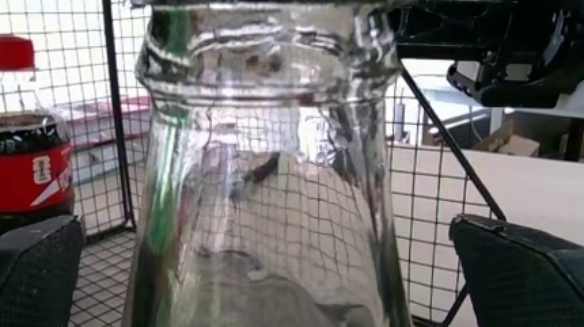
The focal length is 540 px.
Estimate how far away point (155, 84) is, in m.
0.082
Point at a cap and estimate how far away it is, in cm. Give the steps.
Position in the image: (0, 52)
Opposite edges: (6, 35), (6, 69)
Span in pixels = 69 - 35 = 34 px
True span: about 1.8 cm
Depth = focal length * true span / span in pixels = 540 * 1.8 / 34 = 28.6 cm
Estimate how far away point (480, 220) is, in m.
0.098
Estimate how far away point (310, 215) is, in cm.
8.1
